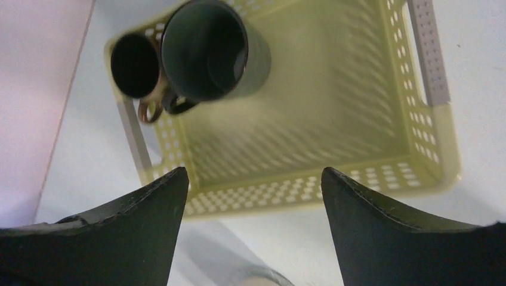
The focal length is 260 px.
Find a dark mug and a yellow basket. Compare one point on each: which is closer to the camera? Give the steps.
Dark mug: pixel (215, 49), depth: about 30.8 cm
Yellow basket: pixel (348, 110), depth: about 27.6 cm
Compare the depths: 27.6 < 30.8
Closer: yellow basket
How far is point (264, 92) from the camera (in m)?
0.305
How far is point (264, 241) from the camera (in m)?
0.342
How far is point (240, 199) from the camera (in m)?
0.285
